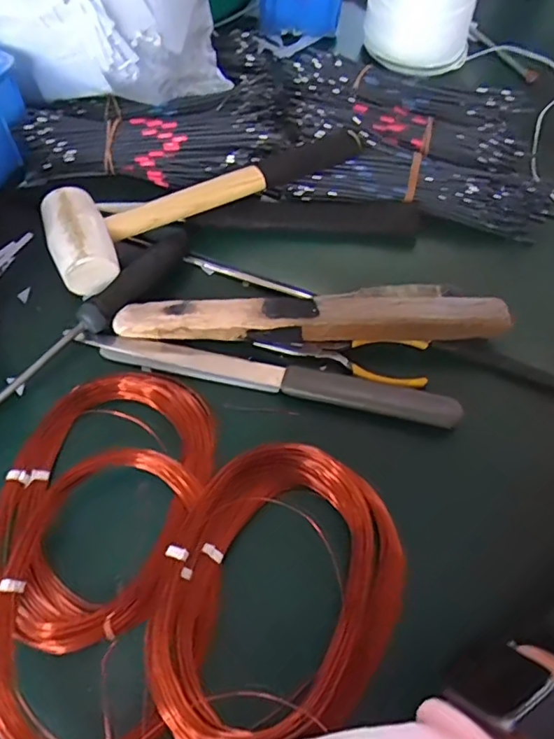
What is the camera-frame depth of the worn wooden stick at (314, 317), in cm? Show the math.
Opposite edges: (117, 312), (509, 312)
Real size across the line of sight ≈ 28.2 cm
Size in pixels = 509 − 117 = 392 px
Focal length ≈ 540 px
Distance = focal length × real size / size in pixels = 540 × 28.2 / 392 = 38.8 cm
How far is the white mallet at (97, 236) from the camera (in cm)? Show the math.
Opposite edges: (63, 284), (352, 130)
Real size across the line of sight ≈ 26.7 cm
Size in pixels = √((352 − 63)² + (284 − 130)²) = 327 px
Distance = focal length × real size / size in pixels = 540 × 26.7 / 327 = 44.1 cm
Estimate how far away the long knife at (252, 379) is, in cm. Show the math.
Opposite edges: (78, 338), (462, 416)
Real size across the line of sight ≈ 27.0 cm
Size in pixels = √((462 − 78)² + (416 − 338)²) = 392 px
Distance = focal length × real size / size in pixels = 540 × 27.0 / 392 = 37.2 cm
